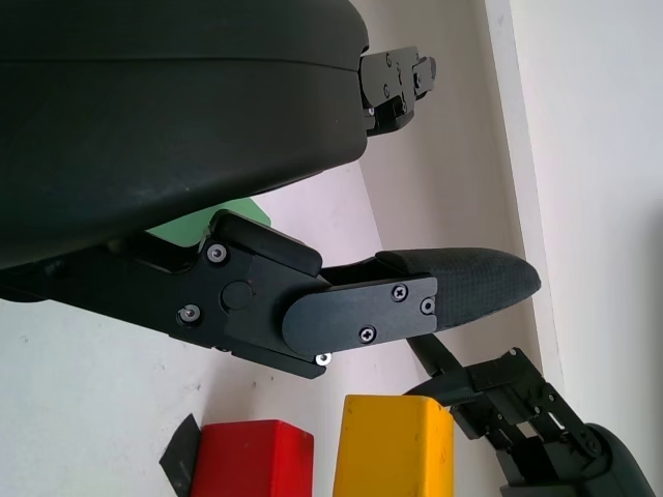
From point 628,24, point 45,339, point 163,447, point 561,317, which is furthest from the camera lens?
point 561,317

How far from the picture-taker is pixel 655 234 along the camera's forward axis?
2.001ft

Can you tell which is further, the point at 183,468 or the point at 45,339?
the point at 183,468

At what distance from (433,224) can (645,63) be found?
0.352 metres

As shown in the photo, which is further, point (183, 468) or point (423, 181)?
point (423, 181)

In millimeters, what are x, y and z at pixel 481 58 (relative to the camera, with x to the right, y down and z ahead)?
(212, -262, 568)

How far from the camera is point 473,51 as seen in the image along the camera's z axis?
1.858ft

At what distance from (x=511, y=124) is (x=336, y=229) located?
0.987ft

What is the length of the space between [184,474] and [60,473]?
6.8cm

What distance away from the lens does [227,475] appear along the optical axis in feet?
0.644

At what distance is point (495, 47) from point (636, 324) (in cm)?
50.0

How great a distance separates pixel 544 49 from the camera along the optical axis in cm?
55.6

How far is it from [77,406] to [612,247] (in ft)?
2.352

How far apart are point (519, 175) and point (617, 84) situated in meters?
0.174

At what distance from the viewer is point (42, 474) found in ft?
0.453

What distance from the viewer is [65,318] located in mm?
157

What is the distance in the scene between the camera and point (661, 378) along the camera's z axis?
0.684 meters

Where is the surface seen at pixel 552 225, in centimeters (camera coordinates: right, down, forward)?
(34.7, -3.0, 63.0)

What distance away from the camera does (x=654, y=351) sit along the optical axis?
0.671m

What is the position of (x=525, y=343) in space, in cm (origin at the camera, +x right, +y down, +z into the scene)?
(34.1, 17.2, 70.5)

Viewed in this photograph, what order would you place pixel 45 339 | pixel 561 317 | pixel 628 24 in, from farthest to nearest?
pixel 561 317 → pixel 628 24 → pixel 45 339

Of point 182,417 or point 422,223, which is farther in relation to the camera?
point 422,223

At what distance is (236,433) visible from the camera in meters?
0.206
